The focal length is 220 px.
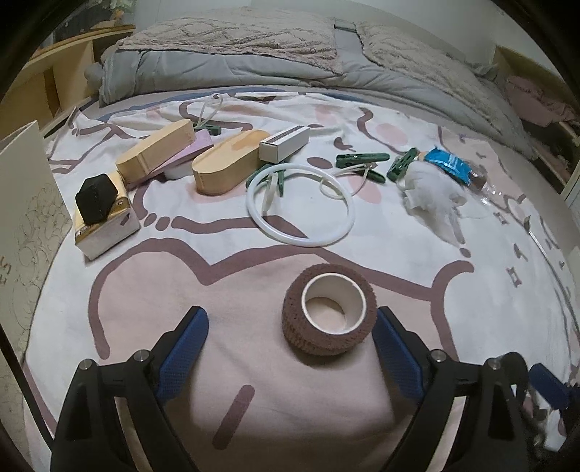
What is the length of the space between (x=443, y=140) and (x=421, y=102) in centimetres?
38.1

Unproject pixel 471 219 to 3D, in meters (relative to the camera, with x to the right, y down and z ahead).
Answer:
(0.199, -0.032, 0.180)

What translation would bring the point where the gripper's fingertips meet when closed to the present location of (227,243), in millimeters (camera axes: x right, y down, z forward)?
(-38, -39, 7)

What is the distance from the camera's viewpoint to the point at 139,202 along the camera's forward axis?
159 millimetres

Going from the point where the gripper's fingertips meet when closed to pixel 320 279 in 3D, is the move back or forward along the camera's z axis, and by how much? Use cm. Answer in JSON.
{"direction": "back", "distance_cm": 2.9}

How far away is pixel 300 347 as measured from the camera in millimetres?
96

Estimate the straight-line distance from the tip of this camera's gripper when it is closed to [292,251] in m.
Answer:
0.035

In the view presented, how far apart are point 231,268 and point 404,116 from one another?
35.5 cm

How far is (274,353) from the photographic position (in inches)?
3.89

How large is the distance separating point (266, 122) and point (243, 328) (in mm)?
235

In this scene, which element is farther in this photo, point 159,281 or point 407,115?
point 407,115

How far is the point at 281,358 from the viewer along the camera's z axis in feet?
0.320

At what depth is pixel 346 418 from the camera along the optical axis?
0.257 ft

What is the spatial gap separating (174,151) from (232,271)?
141mm

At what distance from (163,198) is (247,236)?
0.087 meters

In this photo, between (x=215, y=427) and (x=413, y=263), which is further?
(x=413, y=263)

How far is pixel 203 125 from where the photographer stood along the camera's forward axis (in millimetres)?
236

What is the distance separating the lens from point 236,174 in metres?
0.173

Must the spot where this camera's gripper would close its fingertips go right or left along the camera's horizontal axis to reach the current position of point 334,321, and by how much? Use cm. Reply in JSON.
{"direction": "right", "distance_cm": 2.5}

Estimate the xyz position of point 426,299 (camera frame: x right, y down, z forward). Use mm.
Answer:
(89, 33, 122)

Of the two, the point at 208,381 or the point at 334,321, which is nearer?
the point at 208,381

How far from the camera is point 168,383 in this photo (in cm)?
6.2

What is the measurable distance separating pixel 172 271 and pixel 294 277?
7.3cm

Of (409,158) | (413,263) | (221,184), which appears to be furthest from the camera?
(409,158)

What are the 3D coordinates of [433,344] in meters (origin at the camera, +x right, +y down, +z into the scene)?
(0.086, 0.056, 0.102)

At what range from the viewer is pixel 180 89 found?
432mm

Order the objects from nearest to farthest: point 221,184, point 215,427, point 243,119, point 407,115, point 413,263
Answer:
point 215,427 < point 413,263 < point 221,184 < point 243,119 < point 407,115
